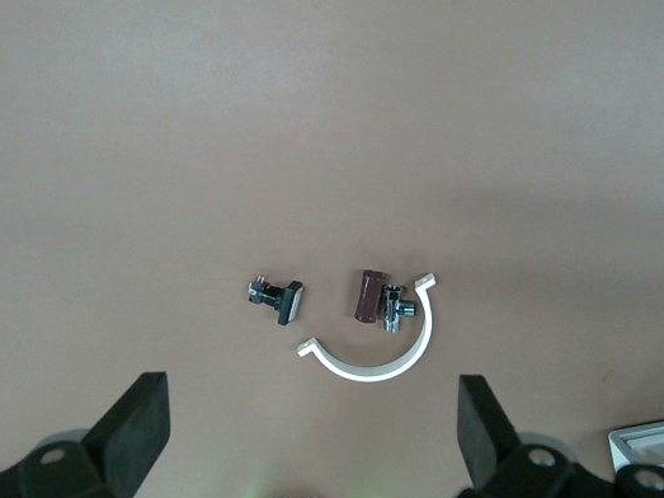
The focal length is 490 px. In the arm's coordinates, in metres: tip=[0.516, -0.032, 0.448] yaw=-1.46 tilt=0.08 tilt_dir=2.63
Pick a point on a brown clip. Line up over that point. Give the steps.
Brown clip: at (370, 295)
Spot straight below the gripper: (353, 209)
Gap right in the image ≈ 0.019 m
Gap up in the image ≈ -0.105 m
Image right, in the arm's axes = (cos(yaw), sin(yaw)) = (cos(-1.46), sin(-1.46)) = (0.111, -0.994)
Image up, in the arm's axes = (-sin(yaw), cos(yaw)) = (0.994, 0.111)
Move = gap right * image right + gap up * image up = 0.019 * (0.111, -0.994) + (-0.105) * (0.994, 0.111) = (-0.102, -0.031) m
Target = tip + move = (0.516, -0.032) + (-0.102, -0.031) = (0.414, -0.063) m
Length of the move = sqrt((-0.102)^2 + (-0.031)^2) = 0.107 m
Lined up already (within 0.02 m)? 0.107 >= 0.02, so no
